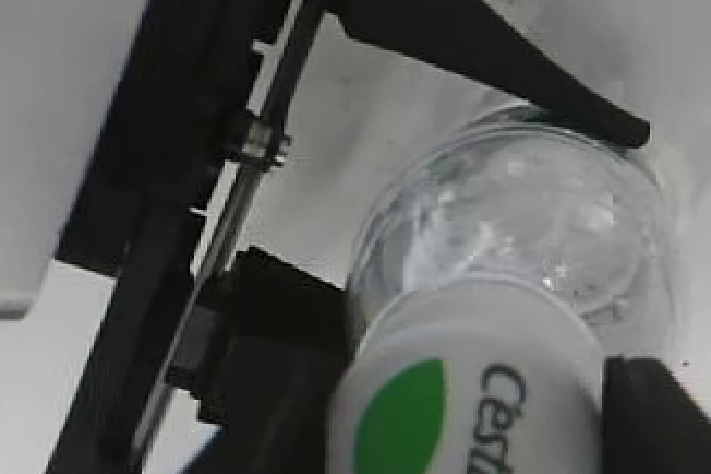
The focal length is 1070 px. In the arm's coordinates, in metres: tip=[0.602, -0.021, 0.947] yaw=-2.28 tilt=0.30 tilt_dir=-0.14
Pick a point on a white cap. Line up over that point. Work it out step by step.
White cap: pixel (463, 464)
Going straight down, the gripper lands at: (468, 440)
Offset right in the image ≈ 0.001 m
Offset up in the image ≈ 0.001 m
Image right, in the arm's axes = (cos(yaw), sin(yaw)) = (cos(-2.28), sin(-2.28)) = (-0.651, -0.759)
Image up, in the arm's axes = (-sin(yaw), cos(yaw)) = (0.759, -0.651)
Move = offset right × image right + offset up × image up = 0.001 × (-0.651, -0.759) + 0.001 × (0.759, -0.651) = (0.000, -0.001) m
Target = tip + move = (0.602, -0.021) + (0.000, -0.001) = (0.602, -0.022) m
Length of the move = √(0.000² + (-0.001)²) = 0.001 m
Lined up before moving (within 0.02 m)? 0.001 < 0.02, so yes
